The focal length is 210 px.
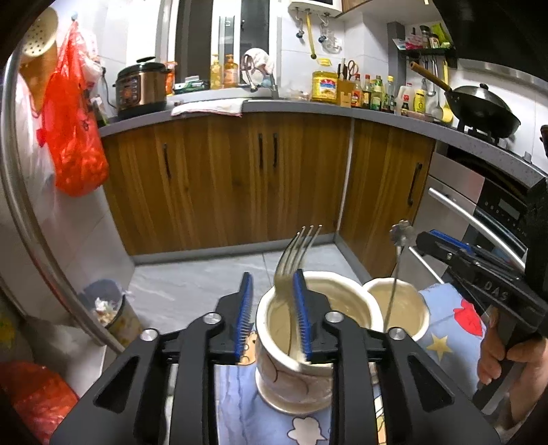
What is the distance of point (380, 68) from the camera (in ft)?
3.108

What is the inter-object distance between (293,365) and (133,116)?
3.413ft

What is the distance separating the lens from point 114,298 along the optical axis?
572 mm

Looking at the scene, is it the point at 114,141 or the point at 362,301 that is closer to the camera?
the point at 362,301

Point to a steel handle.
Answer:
[476,223]

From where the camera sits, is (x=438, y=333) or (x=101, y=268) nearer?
(x=438, y=333)

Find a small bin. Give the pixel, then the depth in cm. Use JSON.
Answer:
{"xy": [110, 312], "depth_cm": 53.7}

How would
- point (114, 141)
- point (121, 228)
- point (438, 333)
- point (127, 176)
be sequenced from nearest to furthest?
point (438, 333)
point (114, 141)
point (127, 176)
point (121, 228)

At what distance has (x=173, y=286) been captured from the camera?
947 millimetres

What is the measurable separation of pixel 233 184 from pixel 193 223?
10.85 inches

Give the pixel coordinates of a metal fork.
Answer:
[295, 260]

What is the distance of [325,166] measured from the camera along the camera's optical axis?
95.2 cm

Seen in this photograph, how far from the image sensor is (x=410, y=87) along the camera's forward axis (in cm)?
87.5

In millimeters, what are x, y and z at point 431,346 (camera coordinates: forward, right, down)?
(213, 235, 181)

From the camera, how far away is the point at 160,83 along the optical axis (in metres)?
0.728

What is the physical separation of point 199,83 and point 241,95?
301 millimetres

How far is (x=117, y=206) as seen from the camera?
80.5 cm

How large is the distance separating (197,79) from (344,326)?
1.519 meters

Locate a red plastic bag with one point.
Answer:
(74, 137)

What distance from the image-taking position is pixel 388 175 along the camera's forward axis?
69.7 centimetres

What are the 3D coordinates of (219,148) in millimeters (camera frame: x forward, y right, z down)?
(803, -225, -321)
